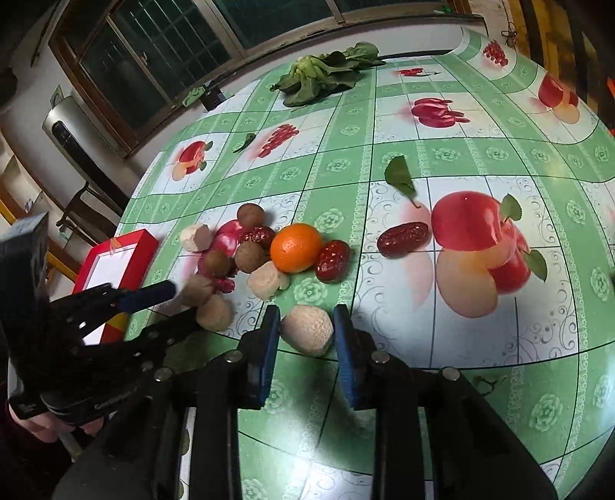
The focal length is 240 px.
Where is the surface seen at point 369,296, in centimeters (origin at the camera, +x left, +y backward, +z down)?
(-3.6, -12.7, 2.4)

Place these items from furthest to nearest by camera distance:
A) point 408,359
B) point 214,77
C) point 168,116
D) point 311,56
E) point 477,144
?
point 168,116 > point 214,77 > point 311,56 > point 477,144 > point 408,359

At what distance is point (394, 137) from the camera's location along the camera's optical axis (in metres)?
0.200

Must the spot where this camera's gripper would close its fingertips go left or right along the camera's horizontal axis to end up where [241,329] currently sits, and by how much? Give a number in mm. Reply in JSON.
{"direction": "left", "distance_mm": 43}

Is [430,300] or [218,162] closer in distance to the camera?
[430,300]

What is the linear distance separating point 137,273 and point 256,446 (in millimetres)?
247

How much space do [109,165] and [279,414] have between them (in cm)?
205.4

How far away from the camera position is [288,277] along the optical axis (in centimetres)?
15.3

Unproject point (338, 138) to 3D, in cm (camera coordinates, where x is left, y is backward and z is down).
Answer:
(-3.6, -23.6, -12.6)

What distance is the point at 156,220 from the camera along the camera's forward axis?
1.106ft

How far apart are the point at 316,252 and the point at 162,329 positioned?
0.113 meters

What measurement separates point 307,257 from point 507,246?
0.408ft

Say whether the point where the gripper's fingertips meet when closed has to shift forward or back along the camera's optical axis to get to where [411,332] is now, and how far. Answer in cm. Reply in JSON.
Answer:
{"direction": "back", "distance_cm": 2.3}

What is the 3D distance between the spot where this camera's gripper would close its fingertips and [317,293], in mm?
19

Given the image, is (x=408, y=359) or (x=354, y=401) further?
(x=408, y=359)

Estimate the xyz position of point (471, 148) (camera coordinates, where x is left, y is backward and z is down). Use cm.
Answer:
(-14.5, -15.3, -9.2)

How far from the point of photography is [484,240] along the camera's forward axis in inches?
4.40

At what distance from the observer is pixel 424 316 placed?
0.107 m

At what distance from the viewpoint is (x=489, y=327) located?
3.44 inches

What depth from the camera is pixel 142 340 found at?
4.46 inches

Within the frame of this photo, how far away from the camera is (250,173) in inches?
10.60

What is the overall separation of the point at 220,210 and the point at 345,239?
0.521 feet

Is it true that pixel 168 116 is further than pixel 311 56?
Yes

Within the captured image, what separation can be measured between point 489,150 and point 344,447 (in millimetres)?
237

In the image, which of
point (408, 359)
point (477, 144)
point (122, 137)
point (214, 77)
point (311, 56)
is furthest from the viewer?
point (122, 137)

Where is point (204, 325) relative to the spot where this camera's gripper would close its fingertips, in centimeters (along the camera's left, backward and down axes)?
(7.1, -2.0, 1.3)

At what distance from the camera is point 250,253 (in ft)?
0.529
